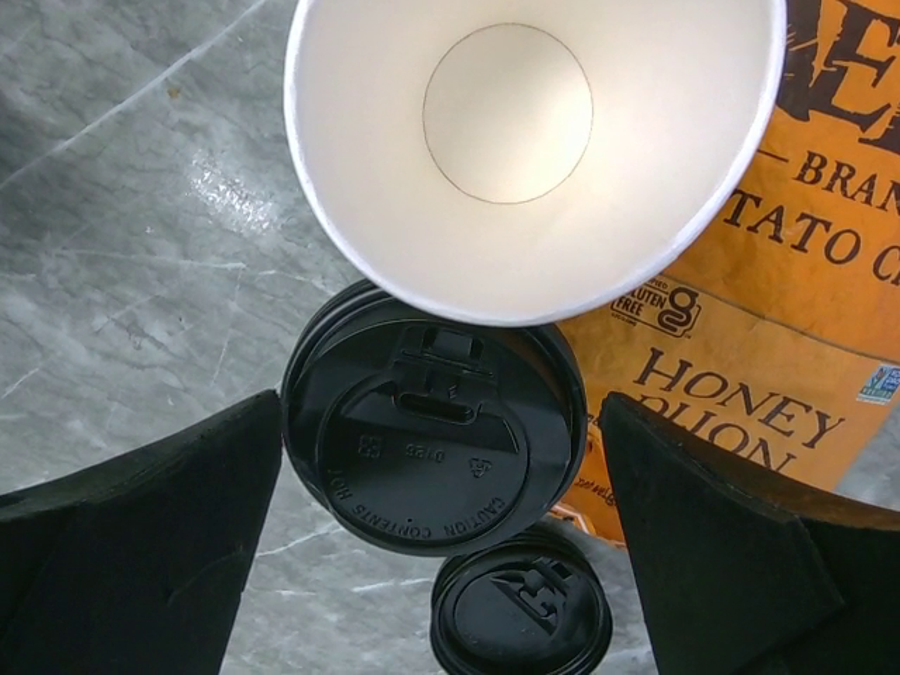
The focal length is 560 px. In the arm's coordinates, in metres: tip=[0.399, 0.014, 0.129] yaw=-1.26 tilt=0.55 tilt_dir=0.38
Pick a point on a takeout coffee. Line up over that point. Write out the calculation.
Takeout coffee: at (438, 438)
Going straight down, the gripper lands at: (440, 403)
Gap right in the image ≈ -0.001 m
Gap up in the image ≈ -0.011 m
Image right, in the arm's axes = (cos(yaw), sin(yaw)) = (cos(-1.26), sin(-1.26)) = (0.306, -0.952)
Image up, in the arm's axes = (-sin(yaw), cos(yaw)) = (0.952, 0.306)
Move = gap right × image right + gap up × image up = -0.001 × (0.306, -0.952) + (-0.011) × (0.952, 0.306) = (-0.011, -0.002) m
Target = tip + move = (0.399, 0.014) + (-0.011, -0.002) = (0.388, 0.012) m
Length of the move = √((-0.011)² + (-0.002)²) = 0.011 m
Lined up to begin with (within 0.02 m)? 0.011 < 0.02, so yes
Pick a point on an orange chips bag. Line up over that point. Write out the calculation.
Orange chips bag: at (746, 353)
Going straight down, the gripper lands at: (440, 403)
Gap right in the image ≈ 0.116 m
Gap up in the image ≈ -0.013 m, ignoring height (the point only appears above the landing spot because of the viewpoint)
Image right, in the arm's axes = (cos(yaw), sin(yaw)) = (cos(-1.26), sin(-1.26)) = (0.306, -0.952)
Image up, in the arm's axes = (-sin(yaw), cos(yaw)) = (0.952, 0.306)
Move = gap right × image right + gap up × image up = 0.116 × (0.306, -0.952) + (-0.013) × (0.952, 0.306) = (0.023, -0.114) m
Target = tip + move = (0.399, 0.014) + (0.023, -0.114) = (0.422, -0.100) m
Length of the move = √(0.023² + (-0.114)²) = 0.116 m
Lined up to begin with (within 0.02 m)? 0.116 ≥ 0.02, so no
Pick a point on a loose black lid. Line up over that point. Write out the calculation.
Loose black lid: at (521, 619)
Going straight down, the gripper lands at: (440, 403)
Gap right in the image ≈ 0.033 m
Gap up in the image ≈ -0.170 m
Image right, in the arm's axes = (cos(yaw), sin(yaw)) = (cos(-1.26), sin(-1.26)) = (0.306, -0.952)
Image up, in the arm's axes = (-sin(yaw), cos(yaw)) = (0.952, 0.306)
Move = gap right × image right + gap up × image up = 0.033 × (0.306, -0.952) + (-0.170) × (0.952, 0.306) = (-0.152, -0.083) m
Target = tip + move = (0.399, 0.014) + (-0.152, -0.083) = (0.247, -0.069) m
Length of the move = √((-0.152)² + (-0.083)²) = 0.173 m
Lined up to begin with (within 0.02 m)? 0.173 ≥ 0.02, so no
